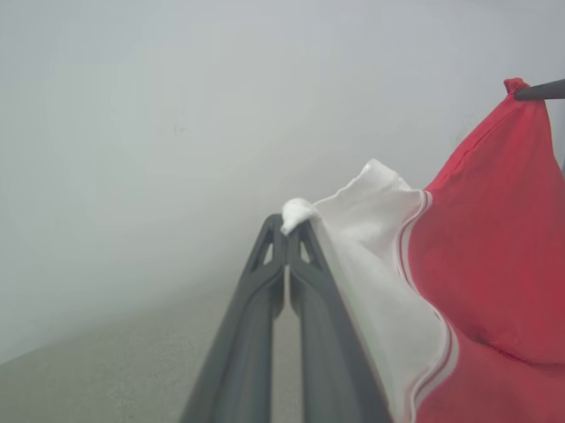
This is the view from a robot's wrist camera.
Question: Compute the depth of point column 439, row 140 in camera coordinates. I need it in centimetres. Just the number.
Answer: 78.3

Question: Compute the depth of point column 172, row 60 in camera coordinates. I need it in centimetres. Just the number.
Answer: 54.1

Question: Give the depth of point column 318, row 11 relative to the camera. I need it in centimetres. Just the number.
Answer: 58.3

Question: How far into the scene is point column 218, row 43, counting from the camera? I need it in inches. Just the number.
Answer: 21.7

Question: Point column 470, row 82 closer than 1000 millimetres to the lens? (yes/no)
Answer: yes

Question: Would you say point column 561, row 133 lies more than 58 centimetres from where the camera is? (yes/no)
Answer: yes

